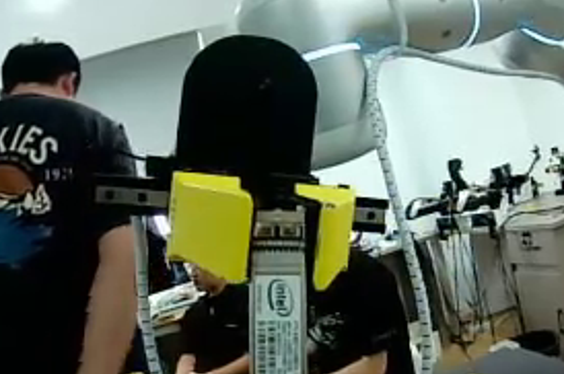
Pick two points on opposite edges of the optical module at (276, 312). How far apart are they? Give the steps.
Real size: about 1.4 cm
Edge pixels: (250, 312), (307, 312)
Apparent size = 307 - 250 = 57 px
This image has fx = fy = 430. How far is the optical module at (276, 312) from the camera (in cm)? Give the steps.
Depth = focal length * real size / apparent size = 430 * 1.4 / 57 = 10.6 cm
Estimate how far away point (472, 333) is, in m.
2.482
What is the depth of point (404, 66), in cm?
303.8
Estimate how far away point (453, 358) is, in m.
2.276
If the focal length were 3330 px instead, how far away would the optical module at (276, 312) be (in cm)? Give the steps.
Depth = focal length * real size / apparent size = 3330 * 1.4 / 57 = 81.8 cm
